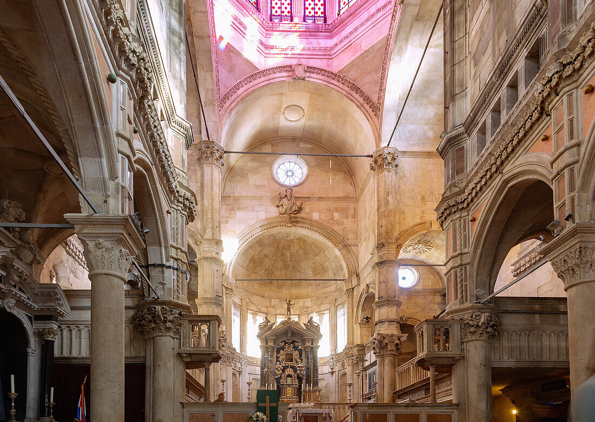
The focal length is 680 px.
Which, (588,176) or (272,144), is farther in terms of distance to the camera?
(272,144)

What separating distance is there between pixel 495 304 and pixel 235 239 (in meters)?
18.8

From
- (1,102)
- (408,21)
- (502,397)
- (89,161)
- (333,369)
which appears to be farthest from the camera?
(333,369)

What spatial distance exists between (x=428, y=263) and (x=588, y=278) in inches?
862

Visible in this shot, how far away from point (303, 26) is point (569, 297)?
23568 mm

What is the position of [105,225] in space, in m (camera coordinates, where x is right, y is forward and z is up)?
(-2.83, 10.01, -0.22)

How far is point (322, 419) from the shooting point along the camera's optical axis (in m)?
25.6

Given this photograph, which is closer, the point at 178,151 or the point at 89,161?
the point at 89,161

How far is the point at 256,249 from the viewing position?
35.2 m

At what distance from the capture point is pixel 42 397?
14414mm

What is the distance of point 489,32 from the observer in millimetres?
16703

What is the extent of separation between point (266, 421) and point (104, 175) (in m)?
8.65

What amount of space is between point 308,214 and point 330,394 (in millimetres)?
9166

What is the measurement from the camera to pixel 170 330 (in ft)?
53.8

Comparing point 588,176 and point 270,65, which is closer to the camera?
point 588,176

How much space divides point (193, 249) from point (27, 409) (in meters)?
13.9

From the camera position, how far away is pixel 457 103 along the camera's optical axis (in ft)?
60.7

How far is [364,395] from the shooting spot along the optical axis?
2966 cm

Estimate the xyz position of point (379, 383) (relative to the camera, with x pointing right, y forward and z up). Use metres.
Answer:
(3.17, 26.30, -6.66)

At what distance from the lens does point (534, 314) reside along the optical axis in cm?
1659

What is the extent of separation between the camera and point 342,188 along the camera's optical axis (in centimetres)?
3538

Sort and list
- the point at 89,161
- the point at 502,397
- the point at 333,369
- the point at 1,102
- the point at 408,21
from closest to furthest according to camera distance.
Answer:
1. the point at 89,161
2. the point at 1,102
3. the point at 502,397
4. the point at 408,21
5. the point at 333,369

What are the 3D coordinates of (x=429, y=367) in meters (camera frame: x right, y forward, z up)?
(3.31, 17.02, -3.90)
